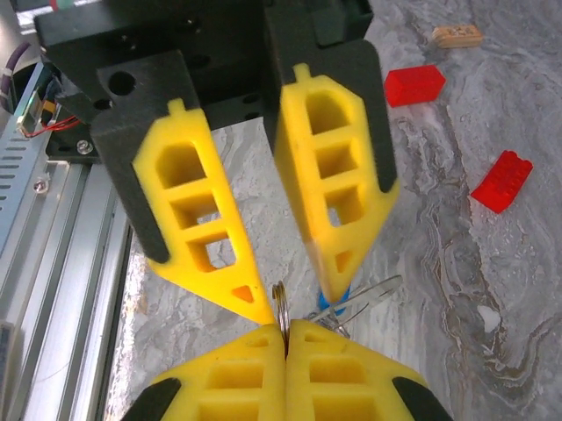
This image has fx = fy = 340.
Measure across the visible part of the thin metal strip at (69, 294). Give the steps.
Real span ≈ 2.8 cm
Edge pixels: (57, 291), (93, 300)
Span in pixels = sqrt((93 - 57)^2 + (300 - 291)^2) = 37 px
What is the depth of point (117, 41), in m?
0.081
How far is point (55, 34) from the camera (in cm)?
7.7
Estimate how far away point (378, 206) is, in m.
0.095
